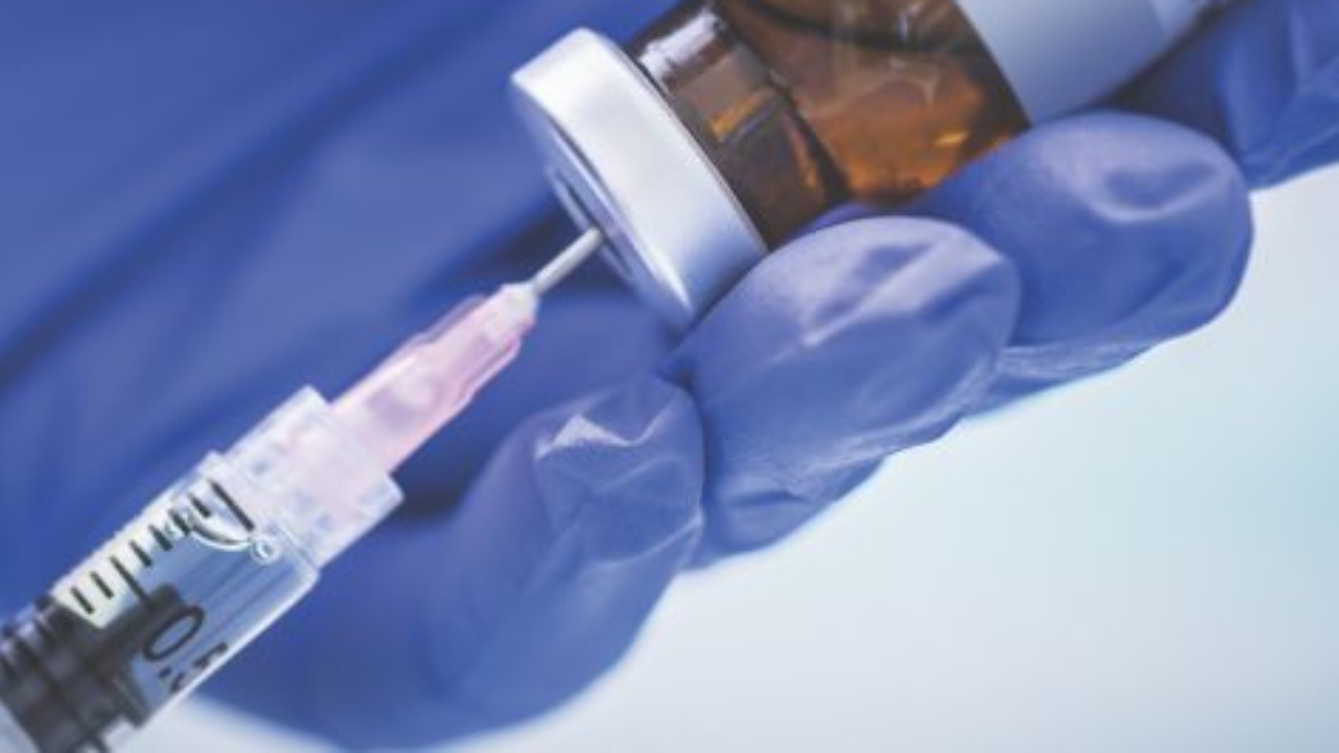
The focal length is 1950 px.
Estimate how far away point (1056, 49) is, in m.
0.124
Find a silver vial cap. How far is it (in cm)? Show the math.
Location: (635, 174)
Edges: (547, 49), (720, 296)
Apparent size = sqrt((720 - 547)**2 + (296 - 49)**2) = 302 px
Physical size ~ 2.0 cm
Depth = focal length * physical size / apparent size = 1950 * 2.0 / 302 = 12.9 cm
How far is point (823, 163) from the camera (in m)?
0.132
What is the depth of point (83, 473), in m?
0.172
